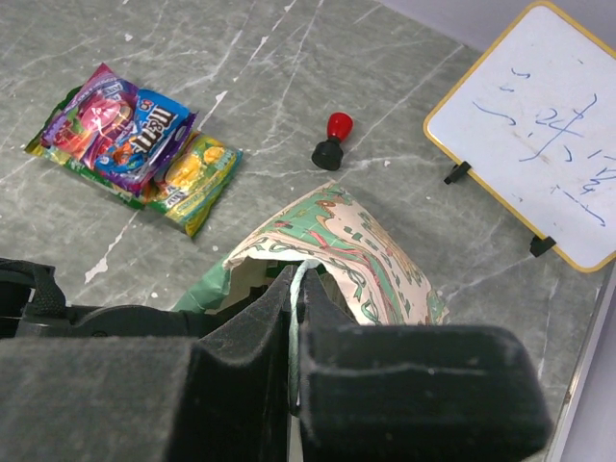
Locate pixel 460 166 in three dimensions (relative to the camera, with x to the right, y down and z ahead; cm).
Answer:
(19.6, -8.4, 51.0)

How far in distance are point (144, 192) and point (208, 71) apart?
22.0 cm

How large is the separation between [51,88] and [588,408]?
2.795 ft

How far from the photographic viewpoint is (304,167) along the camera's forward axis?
21.03 inches

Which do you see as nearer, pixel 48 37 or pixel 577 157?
pixel 577 157

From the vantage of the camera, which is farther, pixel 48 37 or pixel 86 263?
pixel 48 37

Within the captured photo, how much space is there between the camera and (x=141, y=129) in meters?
0.445

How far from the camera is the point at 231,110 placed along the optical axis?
1.811 ft

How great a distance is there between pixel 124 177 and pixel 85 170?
0.266 feet

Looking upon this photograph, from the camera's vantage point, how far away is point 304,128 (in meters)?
0.551

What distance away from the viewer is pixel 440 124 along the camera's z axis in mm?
519

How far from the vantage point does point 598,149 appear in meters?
0.467

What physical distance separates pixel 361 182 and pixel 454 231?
0.479 feet

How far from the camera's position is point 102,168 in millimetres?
435

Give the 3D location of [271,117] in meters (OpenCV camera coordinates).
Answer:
(-0.063, -0.161, 0.552)

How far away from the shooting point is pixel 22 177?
50.7cm

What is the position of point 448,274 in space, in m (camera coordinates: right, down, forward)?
(0.178, 0.062, 0.506)

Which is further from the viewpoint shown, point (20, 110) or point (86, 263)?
point (20, 110)

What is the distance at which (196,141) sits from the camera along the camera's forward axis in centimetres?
50.2

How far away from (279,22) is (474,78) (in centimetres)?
31.3

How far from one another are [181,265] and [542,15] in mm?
552
